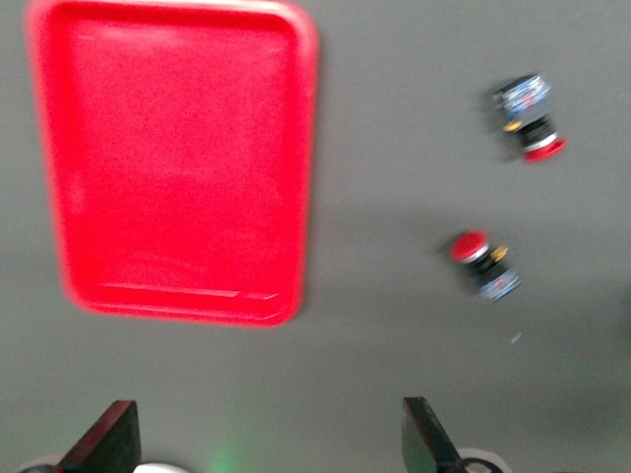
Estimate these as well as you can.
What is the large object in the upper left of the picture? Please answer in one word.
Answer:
Tray
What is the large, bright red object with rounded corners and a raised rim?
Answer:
A red plastic tray
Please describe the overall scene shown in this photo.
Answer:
The photo shows a plain grey surface viewed from above, with a large red tray on the left and two small objects with red, black and patterned parts on the right. The dark tips of a gripper are visible along the bottom edge.
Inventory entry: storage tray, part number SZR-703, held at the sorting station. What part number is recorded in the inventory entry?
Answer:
SZR-703
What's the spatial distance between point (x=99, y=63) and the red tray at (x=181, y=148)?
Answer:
11.3 cm.
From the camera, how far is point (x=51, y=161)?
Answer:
48.3 cm.
